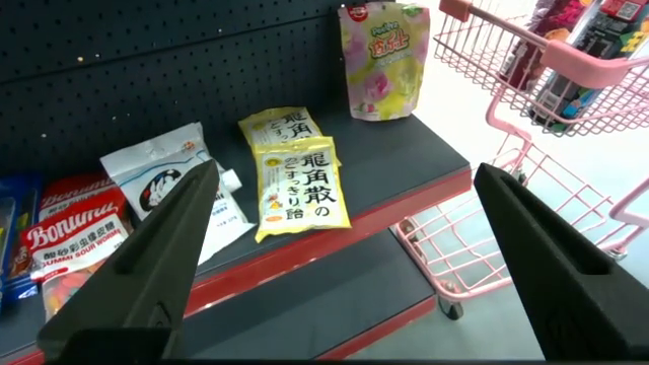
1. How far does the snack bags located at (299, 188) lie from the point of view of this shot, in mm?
Maybe 489 mm.
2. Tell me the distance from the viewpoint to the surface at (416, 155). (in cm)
Roughly 57.6 cm.
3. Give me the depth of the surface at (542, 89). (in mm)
Depth: 460 mm.
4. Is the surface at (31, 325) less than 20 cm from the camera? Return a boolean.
False
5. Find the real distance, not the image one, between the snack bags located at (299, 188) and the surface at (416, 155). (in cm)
I'd say 22.0 cm.
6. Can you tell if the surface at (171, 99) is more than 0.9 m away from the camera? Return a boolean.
False
